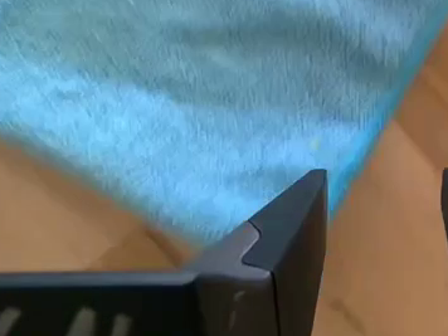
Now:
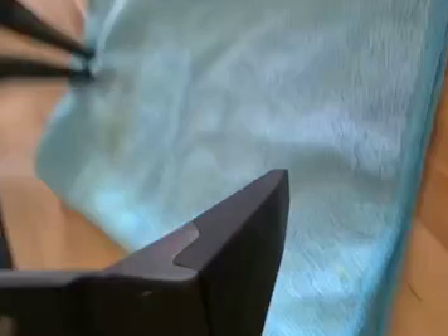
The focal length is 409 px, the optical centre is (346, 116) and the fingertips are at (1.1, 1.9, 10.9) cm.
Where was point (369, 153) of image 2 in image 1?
[376, 37]
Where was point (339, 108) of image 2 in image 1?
out of view
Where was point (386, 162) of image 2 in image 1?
[393, 52]
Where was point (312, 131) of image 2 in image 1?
out of view
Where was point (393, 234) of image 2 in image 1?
[378, 124]
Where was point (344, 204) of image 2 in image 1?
[327, 81]
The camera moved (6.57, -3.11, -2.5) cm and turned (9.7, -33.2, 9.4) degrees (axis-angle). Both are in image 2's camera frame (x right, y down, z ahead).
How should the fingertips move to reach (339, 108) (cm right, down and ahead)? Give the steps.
Match in image 1: out of view, so can't triangulate
Estimated depth: about 16.6 cm
Right of the camera = (x - centre x) * depth / focal length = (339 - 346) * 16.6 / 409 = -0.3 cm
Down from the camera = (y - centre y) * depth / focal length = (108 - 116) * 16.6 / 409 = -0.3 cm
From the fingertips = (right, down, depth) - fingertips = (-0.3, -0.3, 16.6) - (1.1, 1.9, 10.9) = (-1.4, -2.2, 5.7) cm
Would closing now pinch that exact spot? no
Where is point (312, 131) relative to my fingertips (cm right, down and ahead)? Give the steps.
Match in image 1: out of view, so can't triangulate
Estimated depth: about 17.2 cm
Right of the camera = (x - centre x) * depth / focal length = (312 - 346) * 17.2 / 409 = -1.4 cm
Down from the camera = (y - centre y) * depth / focal length = (131 - 116) * 17.2 / 409 = 0.6 cm
From the fingertips = (right, down, depth) - fingertips = (-1.4, 0.6, 17.2) - (1.1, 1.9, 10.9) = (-2.5, -1.3, 6.3) cm
Would closing now pinch that exact spot? no
